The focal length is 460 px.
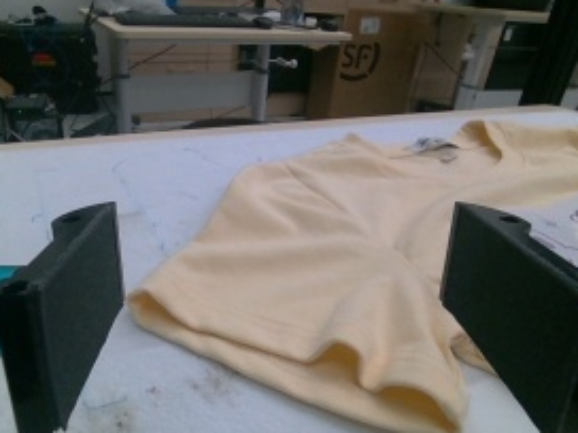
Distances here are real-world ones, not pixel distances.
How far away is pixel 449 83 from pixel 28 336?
10.343 ft

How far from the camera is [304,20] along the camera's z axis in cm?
167.6

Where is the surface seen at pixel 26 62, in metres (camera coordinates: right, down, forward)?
(-1.247, -0.734, 2.083)

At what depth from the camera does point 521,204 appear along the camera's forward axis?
1.113ft

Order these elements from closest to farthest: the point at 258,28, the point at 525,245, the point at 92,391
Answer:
the point at 525,245
the point at 92,391
the point at 258,28

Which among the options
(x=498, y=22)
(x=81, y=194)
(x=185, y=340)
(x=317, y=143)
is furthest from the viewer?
(x=498, y=22)

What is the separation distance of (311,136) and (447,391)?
306 mm

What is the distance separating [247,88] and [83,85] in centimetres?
93.0

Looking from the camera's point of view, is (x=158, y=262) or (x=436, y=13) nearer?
(x=158, y=262)

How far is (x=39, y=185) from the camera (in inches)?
11.23

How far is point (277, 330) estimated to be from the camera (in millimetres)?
196

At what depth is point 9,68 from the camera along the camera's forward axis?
2.060 meters

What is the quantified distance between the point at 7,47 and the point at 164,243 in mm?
2303

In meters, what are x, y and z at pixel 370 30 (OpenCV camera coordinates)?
(0.417, -0.968, 2.475)

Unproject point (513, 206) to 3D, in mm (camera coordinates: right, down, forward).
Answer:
(153, -6, 335)

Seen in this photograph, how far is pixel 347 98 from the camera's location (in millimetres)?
2632

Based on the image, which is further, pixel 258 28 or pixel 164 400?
pixel 258 28

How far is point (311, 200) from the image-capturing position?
301mm

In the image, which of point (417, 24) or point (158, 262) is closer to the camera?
point (158, 262)

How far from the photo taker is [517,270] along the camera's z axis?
8.6cm

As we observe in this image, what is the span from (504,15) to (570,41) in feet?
2.186

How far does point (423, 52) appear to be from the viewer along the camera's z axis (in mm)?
2718

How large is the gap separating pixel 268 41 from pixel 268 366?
139.9 cm
